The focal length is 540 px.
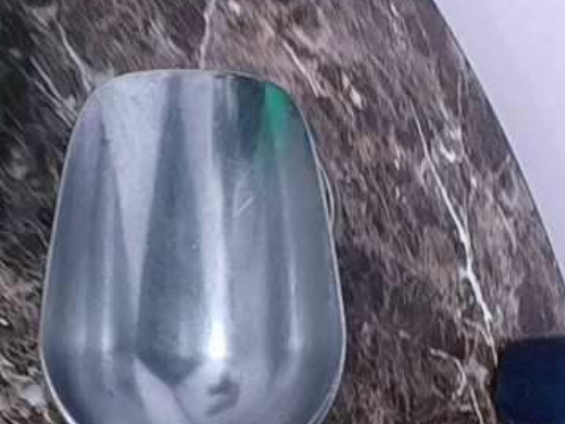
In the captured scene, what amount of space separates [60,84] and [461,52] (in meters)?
0.38

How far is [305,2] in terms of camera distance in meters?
0.37

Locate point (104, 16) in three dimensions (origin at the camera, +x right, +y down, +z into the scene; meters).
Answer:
(-0.097, -0.112, 0.280)

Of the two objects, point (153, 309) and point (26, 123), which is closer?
point (153, 309)

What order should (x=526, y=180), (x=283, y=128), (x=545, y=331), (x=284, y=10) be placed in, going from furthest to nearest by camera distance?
(x=526, y=180)
(x=545, y=331)
(x=284, y=10)
(x=283, y=128)

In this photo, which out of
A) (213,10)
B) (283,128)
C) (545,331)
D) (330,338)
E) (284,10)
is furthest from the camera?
(545,331)

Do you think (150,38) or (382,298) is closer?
(150,38)

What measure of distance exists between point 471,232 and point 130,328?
15.51 inches

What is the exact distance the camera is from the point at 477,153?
46.8 centimetres

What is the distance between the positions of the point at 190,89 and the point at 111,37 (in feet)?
0.61

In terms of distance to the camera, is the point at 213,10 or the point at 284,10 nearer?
the point at 213,10

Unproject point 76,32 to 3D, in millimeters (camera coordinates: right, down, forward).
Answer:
(-109, -100, 269)

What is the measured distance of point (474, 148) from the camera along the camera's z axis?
46.6 centimetres

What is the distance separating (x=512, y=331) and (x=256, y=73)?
12.84 inches

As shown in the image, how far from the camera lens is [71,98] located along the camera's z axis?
261mm

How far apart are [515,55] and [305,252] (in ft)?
1.52

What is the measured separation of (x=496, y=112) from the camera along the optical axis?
529 millimetres

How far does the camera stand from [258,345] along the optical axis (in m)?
0.10

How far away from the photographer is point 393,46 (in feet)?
1.39

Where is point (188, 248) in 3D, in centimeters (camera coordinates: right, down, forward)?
(-1.9, 0.7, 10.9)

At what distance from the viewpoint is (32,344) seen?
0.23 meters

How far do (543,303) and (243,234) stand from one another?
1.601ft

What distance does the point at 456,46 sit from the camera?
484mm
